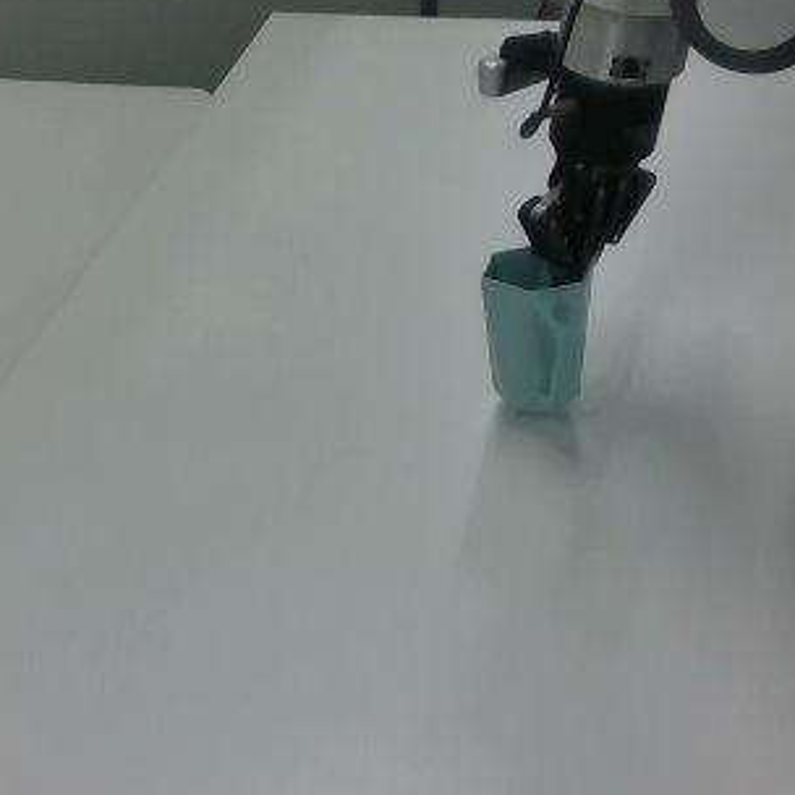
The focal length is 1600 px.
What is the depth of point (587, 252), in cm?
116.5
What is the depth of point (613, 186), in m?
1.145
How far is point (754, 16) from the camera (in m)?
0.915
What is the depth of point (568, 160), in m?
1.112
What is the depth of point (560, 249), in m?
1.143
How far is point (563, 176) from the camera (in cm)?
112.0
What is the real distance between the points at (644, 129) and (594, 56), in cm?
6.8
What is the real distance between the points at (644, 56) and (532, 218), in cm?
13.8
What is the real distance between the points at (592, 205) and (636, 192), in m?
0.060
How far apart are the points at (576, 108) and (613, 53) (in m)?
0.051
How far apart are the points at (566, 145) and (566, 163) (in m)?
0.013
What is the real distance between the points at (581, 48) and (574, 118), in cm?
5.2
